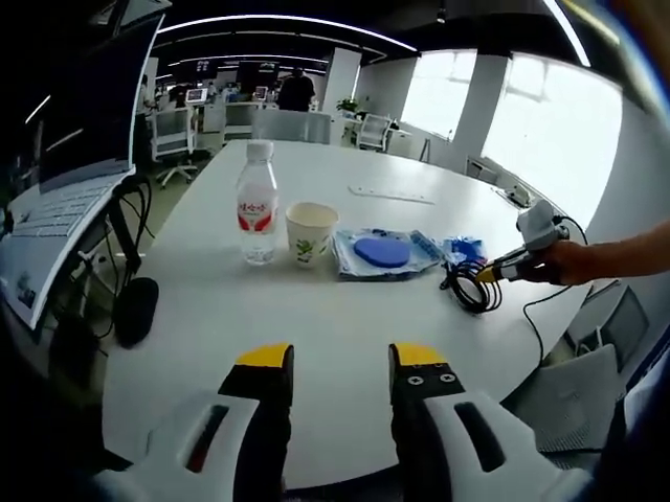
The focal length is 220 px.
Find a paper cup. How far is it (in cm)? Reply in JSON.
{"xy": [308, 251], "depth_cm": 30.4}
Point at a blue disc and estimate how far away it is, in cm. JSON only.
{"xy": [384, 253], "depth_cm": 37.9}
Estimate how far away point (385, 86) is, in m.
4.428
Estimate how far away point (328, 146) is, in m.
1.016
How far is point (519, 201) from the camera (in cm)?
127.7
